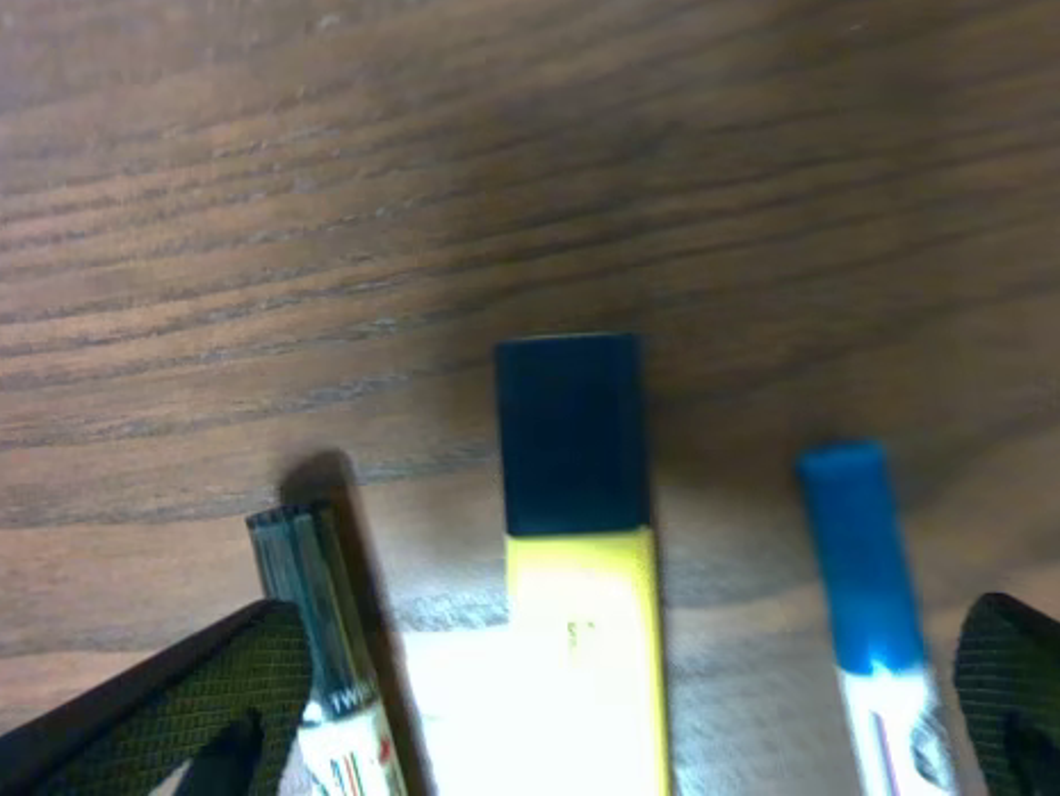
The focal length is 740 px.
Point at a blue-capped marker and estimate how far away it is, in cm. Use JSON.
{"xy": [892, 701], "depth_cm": 12.4}
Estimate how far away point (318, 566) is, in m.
0.131
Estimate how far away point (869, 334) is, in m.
0.139
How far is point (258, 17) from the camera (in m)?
0.141
